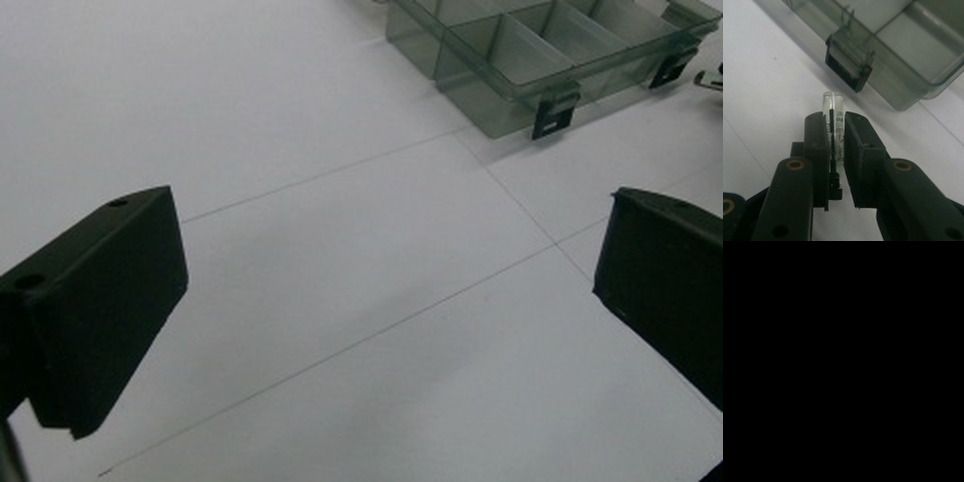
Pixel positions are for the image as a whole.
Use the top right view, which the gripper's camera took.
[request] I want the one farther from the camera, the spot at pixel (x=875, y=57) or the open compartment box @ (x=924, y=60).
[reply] The open compartment box @ (x=924, y=60).
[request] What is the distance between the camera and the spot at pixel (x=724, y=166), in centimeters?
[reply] 11.4 cm.
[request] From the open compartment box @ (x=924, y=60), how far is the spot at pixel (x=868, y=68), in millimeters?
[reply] 52 mm.
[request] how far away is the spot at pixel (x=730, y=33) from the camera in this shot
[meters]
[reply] 0.134 m.
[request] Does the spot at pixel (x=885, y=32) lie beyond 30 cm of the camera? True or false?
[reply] False.
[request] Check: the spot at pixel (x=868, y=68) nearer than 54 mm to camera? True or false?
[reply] False.
